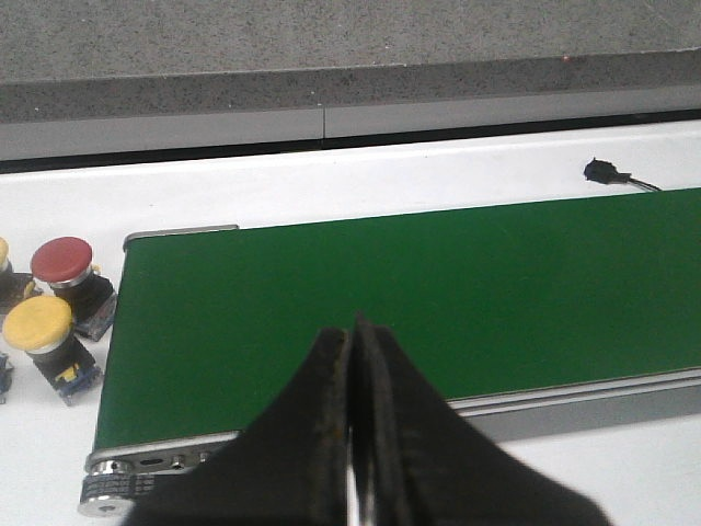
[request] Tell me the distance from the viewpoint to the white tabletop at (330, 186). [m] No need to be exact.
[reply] around 0.52 m
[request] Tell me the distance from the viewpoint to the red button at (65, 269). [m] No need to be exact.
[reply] around 0.35 m
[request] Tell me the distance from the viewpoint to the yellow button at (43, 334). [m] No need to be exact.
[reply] around 0.32 m
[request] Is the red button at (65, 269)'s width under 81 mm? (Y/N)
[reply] Y
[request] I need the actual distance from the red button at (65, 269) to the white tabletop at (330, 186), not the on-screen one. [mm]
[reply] around 248 mm
